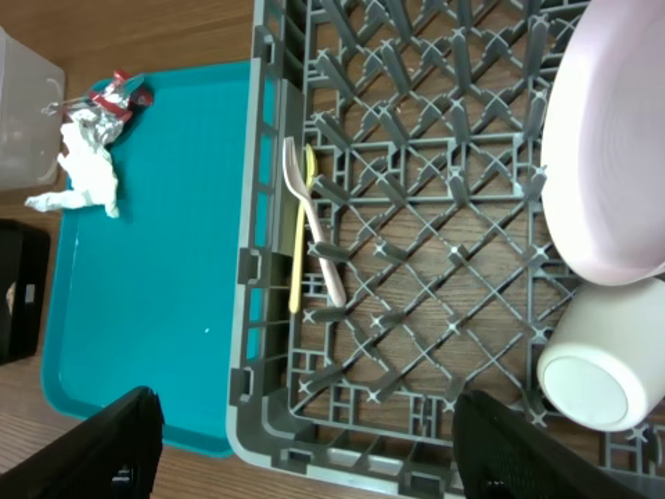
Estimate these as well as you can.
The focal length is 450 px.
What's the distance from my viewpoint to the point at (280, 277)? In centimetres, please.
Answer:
Depth: 40.9 centimetres.
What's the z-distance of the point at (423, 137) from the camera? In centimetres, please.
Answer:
Roughly 41.0 centimetres.
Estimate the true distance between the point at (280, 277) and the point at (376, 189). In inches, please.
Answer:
Around 4.7 inches.
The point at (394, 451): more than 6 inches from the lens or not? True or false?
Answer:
True
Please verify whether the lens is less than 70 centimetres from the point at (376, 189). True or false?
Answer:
True
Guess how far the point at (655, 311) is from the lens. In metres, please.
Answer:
Maybe 0.274 metres.
